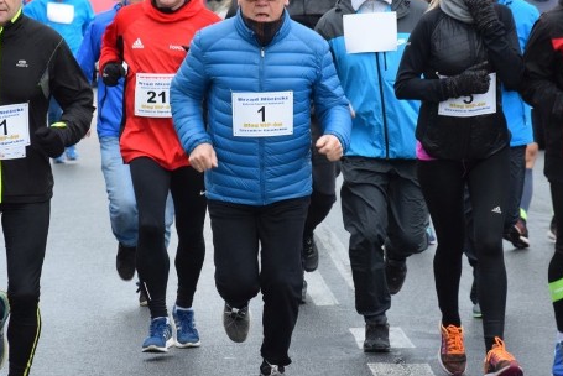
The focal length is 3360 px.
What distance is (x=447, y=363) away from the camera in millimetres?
15174

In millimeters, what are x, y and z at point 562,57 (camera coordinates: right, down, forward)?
(1238, -575, 14811)

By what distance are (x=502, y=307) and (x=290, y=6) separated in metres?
4.50

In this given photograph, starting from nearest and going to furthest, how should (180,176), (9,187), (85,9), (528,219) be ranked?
(9,187), (180,176), (528,219), (85,9)

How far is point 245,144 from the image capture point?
1416 centimetres

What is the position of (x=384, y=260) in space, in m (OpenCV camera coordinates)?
(0.50, 0.35, 16.48)

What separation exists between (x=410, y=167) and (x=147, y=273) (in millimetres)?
1398

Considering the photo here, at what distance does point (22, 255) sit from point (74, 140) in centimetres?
52

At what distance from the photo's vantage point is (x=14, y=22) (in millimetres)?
13892

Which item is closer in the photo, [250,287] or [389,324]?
[250,287]

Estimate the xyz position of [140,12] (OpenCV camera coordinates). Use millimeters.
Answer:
(-711, -883, 16929)

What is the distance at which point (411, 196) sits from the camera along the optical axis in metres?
16.4

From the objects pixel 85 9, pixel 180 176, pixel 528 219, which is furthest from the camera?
pixel 85 9

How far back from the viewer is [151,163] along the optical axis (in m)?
16.4

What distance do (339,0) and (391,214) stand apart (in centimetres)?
110

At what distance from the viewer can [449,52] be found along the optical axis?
15.0 m

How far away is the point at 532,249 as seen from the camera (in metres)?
23.2

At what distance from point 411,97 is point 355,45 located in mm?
1312

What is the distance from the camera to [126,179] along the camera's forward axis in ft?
60.7

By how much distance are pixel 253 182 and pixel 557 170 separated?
1631 millimetres

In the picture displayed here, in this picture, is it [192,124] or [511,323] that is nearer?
[192,124]

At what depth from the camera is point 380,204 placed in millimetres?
16134

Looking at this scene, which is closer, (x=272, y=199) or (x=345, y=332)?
(x=272, y=199)
